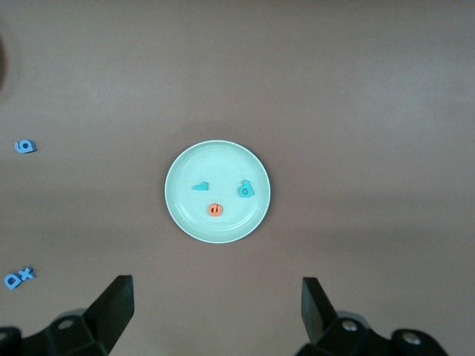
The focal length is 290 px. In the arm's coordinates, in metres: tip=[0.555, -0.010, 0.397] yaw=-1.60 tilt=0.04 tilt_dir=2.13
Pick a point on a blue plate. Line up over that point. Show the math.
Blue plate: pixel (217, 185)
Where the gripper would land: (238, 181)
Error right in the image ≈ -0.041 m
Error up in the image ≈ -0.006 m
Image right, in the arm's axes = (cos(yaw), sin(yaw)) = (cos(-1.60), sin(-1.60)) = (-0.029, -1.000)
Image up, in the arm's axes = (-sin(yaw), cos(yaw)) = (1.000, -0.029)
Move = error right · image right + error up · image up = -0.041 · (-0.029, -1.000) + (-0.006) · (1.000, -0.029) = (-0.005, 0.041) m
Target = tip + move = (0.555, -0.010) + (-0.005, 0.041) = (0.550, 0.031) m
Distance to move = √((-0.005)² + 0.041²) = 0.041 m
Lined up before the move (within 0.02 m)? 0.041 ≥ 0.02, so no
